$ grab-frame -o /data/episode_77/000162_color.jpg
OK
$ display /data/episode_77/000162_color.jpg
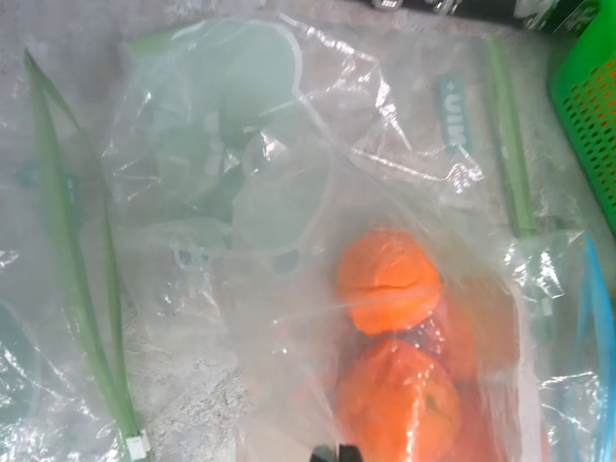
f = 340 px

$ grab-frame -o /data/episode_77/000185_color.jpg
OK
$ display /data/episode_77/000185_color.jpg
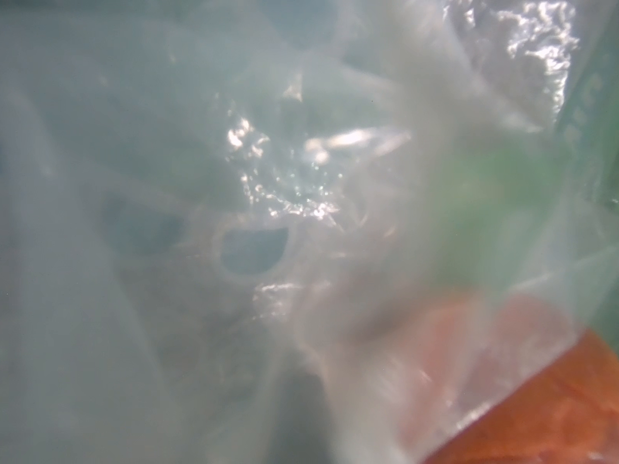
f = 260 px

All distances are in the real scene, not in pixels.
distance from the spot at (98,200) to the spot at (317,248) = 0.059 metres
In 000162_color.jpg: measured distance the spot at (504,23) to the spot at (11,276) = 0.450 metres
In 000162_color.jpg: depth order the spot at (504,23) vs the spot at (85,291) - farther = the spot at (504,23)
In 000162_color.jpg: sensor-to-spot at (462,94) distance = 0.316 metres
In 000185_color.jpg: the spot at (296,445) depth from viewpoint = 0.075 metres
